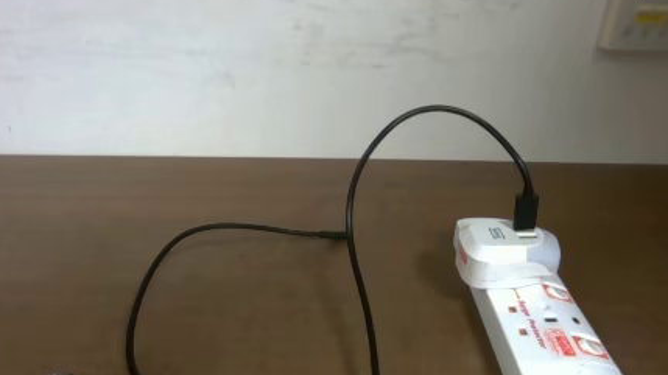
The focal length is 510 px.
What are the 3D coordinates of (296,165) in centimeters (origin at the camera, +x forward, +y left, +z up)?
(61.2, 4.5, 2.5)

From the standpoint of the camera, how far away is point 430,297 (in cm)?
39.2

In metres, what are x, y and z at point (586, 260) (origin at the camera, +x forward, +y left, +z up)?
(0.449, -0.226, -0.066)

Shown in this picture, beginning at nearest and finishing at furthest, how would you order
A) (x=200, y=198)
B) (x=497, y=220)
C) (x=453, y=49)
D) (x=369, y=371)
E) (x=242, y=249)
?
1. (x=369, y=371)
2. (x=497, y=220)
3. (x=242, y=249)
4. (x=200, y=198)
5. (x=453, y=49)

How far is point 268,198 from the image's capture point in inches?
21.05

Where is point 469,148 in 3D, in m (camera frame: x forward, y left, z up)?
(0.638, -0.169, 0.048)

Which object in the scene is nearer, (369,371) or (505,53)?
(369,371)

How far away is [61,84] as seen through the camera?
58.8 centimetres

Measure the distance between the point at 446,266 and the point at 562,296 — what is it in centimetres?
10.2

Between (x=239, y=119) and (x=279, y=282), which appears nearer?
(x=279, y=282)

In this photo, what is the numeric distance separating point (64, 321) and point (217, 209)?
188mm

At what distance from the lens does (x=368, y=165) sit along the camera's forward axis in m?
0.62

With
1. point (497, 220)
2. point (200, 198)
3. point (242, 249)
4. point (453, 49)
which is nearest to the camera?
point (497, 220)

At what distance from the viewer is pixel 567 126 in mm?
626

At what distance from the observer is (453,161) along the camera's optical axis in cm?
64.1

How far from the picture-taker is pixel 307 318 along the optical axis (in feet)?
1.20

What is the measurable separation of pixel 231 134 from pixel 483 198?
0.30 metres

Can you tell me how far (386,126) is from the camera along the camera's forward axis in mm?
596

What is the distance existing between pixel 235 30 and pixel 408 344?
1.287 ft

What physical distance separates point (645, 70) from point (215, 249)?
0.53 m

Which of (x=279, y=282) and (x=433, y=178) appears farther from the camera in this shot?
(x=433, y=178)

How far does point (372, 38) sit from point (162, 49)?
0.23m

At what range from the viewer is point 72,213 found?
0.50 m
